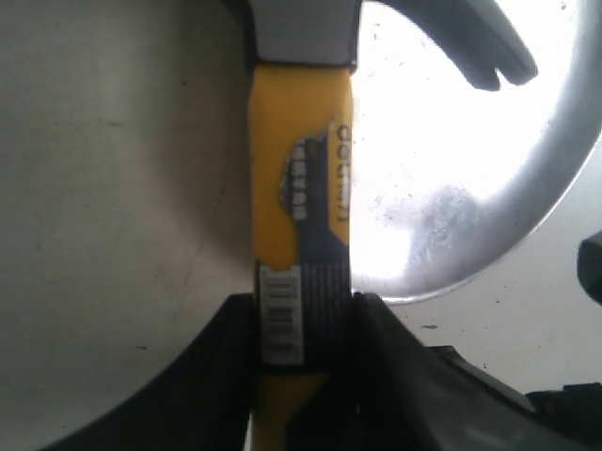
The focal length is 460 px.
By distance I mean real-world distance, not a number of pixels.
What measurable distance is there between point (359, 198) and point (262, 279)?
3.99 inches

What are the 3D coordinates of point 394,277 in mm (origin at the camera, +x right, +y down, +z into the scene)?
(44, 33, 212)

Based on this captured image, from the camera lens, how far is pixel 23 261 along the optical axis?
0.14 m

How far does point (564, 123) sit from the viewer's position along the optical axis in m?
0.24

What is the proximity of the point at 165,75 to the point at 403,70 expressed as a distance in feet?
0.29

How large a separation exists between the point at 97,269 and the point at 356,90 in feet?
0.35

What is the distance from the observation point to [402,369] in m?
0.08

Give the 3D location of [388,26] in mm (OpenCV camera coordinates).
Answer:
(31, -62, 163)

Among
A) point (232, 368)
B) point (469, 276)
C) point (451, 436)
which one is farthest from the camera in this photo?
point (469, 276)

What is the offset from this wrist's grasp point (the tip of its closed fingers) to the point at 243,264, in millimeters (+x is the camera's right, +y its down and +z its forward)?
(-23, -9, 57)

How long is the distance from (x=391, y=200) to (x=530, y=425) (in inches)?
5.48

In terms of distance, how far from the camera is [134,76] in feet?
0.42

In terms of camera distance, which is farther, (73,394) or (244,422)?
(73,394)

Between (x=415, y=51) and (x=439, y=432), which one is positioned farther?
(x=415, y=51)

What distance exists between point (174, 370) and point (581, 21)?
229 millimetres

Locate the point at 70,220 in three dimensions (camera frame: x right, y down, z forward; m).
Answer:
(-0.067, 0.005, 0.137)

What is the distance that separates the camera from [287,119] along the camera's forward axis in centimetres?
9.1

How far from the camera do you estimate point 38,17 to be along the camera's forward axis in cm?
11.3

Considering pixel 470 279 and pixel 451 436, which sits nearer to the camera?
pixel 451 436

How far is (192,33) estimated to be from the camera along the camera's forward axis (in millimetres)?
132

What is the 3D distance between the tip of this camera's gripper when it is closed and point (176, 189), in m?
0.06

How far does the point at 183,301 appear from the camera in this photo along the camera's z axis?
17.0 centimetres

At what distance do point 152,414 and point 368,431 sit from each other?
5.2cm

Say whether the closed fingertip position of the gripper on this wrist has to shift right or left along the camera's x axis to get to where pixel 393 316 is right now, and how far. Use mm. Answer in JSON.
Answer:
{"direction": "right", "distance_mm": 19}

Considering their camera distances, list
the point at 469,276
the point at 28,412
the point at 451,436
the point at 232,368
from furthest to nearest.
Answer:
the point at 469,276, the point at 28,412, the point at 232,368, the point at 451,436

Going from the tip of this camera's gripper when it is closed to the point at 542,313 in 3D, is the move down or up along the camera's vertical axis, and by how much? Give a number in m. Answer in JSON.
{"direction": "down", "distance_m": 0.045}

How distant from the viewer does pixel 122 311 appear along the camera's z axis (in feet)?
0.52
